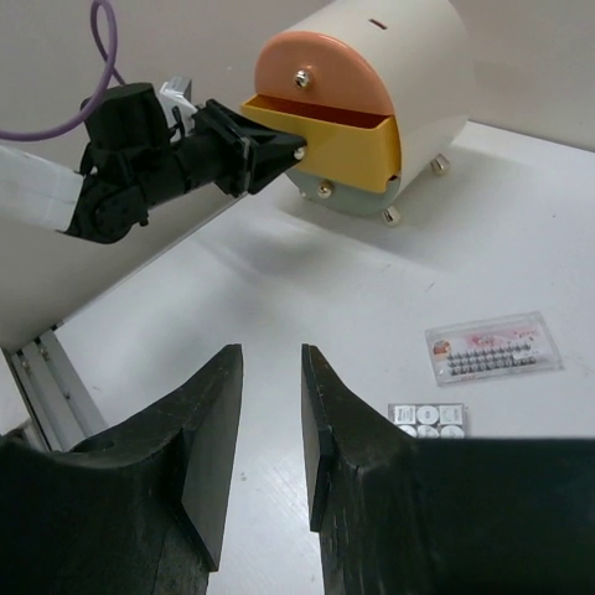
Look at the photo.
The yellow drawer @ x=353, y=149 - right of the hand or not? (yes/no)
yes

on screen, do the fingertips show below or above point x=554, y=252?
below

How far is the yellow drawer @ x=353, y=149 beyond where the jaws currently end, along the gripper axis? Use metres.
0.396

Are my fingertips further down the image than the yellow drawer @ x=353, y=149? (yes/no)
yes

